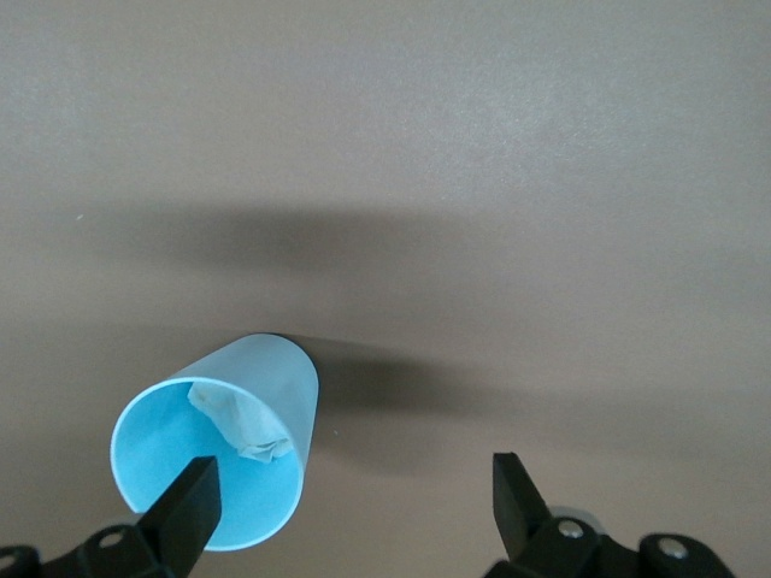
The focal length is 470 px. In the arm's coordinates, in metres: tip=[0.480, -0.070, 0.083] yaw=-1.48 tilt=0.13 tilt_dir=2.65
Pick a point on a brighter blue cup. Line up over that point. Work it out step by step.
Brighter blue cup: pixel (263, 372)
Going straight down, the gripper lands at: (378, 364)
Offset right in the picture ≈ -0.046 m
Offset up in the picture ≈ 0.016 m
Picture right, in the arm's axes = (cos(yaw), sin(yaw)) = (cos(-1.48), sin(-1.48)) = (0.091, -0.996)
Picture up, in the arm's axes = (-sin(yaw), cos(yaw)) = (0.996, 0.091)
Move = offset right × picture right + offset up × picture up = -0.046 × (0.091, -0.996) + 0.016 × (0.996, 0.091) = (0.012, 0.047) m
Target = tip + move = (0.480, -0.070) + (0.012, 0.047) = (0.492, -0.023) m
Length of the move = √(0.012² + 0.047²) = 0.049 m
Lined up to begin with (within 0.02 m)? 0.049 ≥ 0.02, so no
